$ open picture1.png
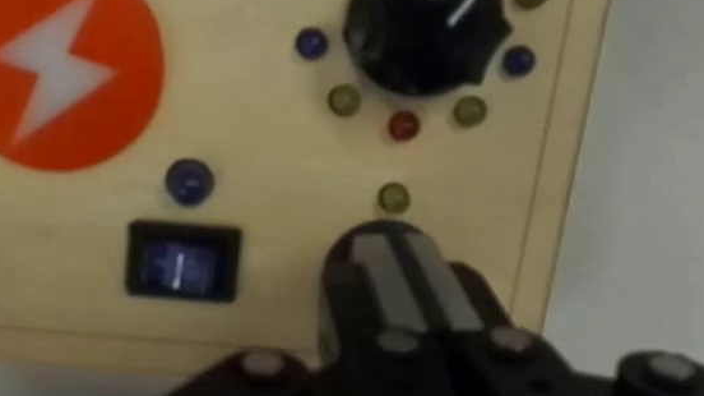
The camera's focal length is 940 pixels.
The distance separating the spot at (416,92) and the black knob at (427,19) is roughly 0.014 m.
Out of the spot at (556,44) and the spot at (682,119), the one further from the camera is the spot at (682,119).
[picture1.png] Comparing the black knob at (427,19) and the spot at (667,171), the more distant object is the spot at (667,171).
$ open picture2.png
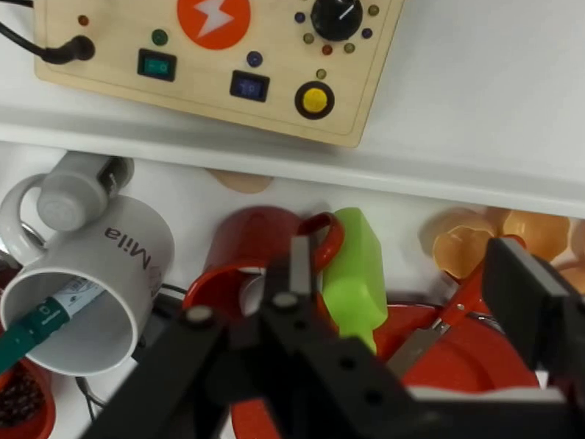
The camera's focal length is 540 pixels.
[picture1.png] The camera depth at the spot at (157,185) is 0.168 m.
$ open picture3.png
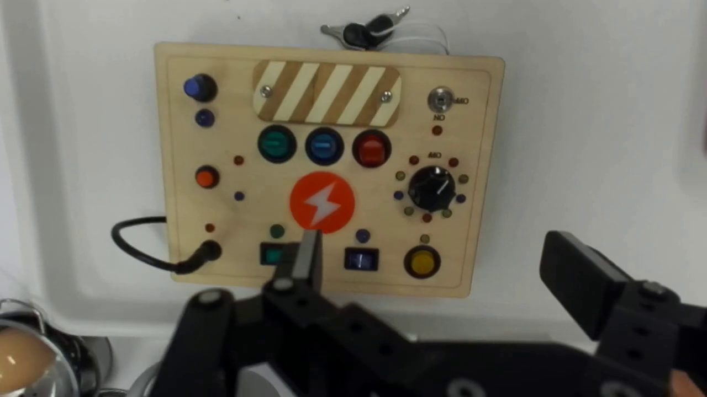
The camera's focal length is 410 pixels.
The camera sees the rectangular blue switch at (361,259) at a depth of 0.249 m.
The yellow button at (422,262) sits 0.246 m from the camera.
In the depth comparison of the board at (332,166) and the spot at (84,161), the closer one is the board at (332,166).
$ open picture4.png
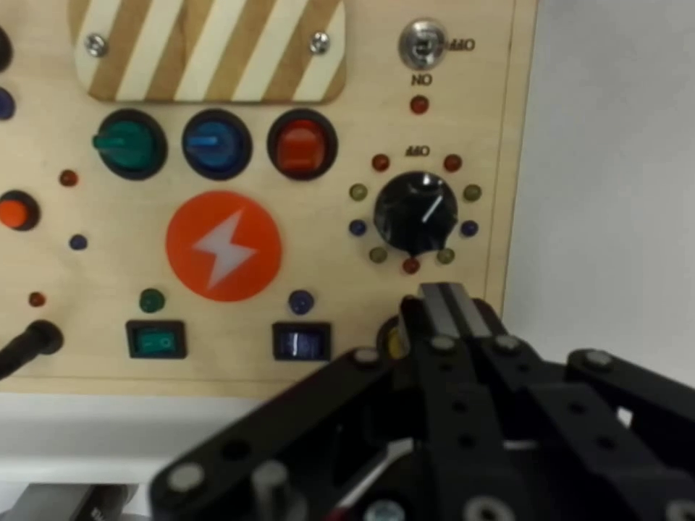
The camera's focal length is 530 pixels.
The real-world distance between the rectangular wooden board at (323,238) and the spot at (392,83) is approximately 0.054 m.
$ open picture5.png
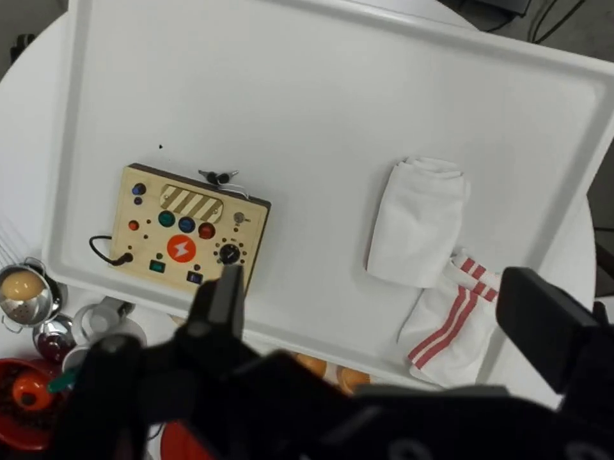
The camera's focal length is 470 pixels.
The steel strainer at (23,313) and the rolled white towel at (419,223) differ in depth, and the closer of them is the rolled white towel.
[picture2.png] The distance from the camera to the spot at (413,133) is 0.341 m.
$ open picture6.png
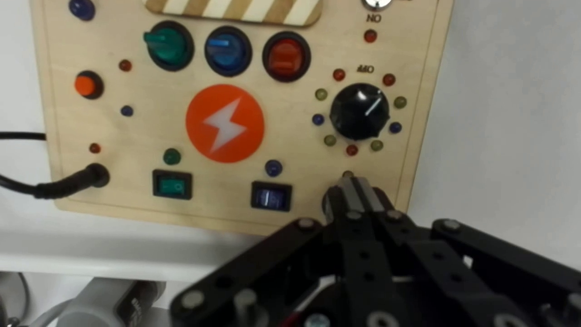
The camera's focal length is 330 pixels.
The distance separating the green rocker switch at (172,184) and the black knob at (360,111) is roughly 0.104 m.
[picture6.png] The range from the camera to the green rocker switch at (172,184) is 0.177 m.
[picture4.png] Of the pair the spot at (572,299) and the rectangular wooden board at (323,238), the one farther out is the spot at (572,299).
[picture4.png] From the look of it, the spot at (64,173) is 0.174 m from the camera.
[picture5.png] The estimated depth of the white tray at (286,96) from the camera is 0.582 m.
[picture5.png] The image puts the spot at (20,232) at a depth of 0.684 m.
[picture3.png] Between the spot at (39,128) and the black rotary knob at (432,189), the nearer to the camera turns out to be the black rotary knob at (432,189).
